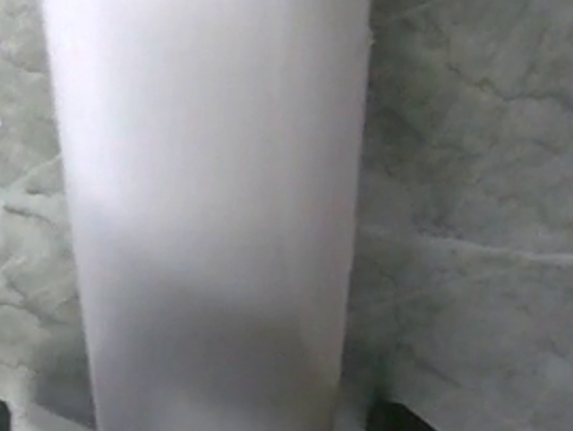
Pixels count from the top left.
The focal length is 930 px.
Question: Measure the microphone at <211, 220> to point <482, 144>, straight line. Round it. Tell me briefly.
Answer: ~4 centimeters

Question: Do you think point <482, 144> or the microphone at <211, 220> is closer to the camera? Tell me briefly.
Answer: The microphone at <211, 220>, by the look of it.

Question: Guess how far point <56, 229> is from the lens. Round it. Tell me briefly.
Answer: It's 14 centimeters away.

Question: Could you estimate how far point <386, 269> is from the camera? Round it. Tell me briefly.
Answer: The camera is 14 centimeters from point <386, 269>.

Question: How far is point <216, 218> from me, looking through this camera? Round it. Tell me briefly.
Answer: Its depth is about 10 centimeters.

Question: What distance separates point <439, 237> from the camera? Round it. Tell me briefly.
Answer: Somewhere near 13 centimeters.

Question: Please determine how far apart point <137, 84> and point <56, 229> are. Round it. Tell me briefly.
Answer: It's about 5 centimeters.

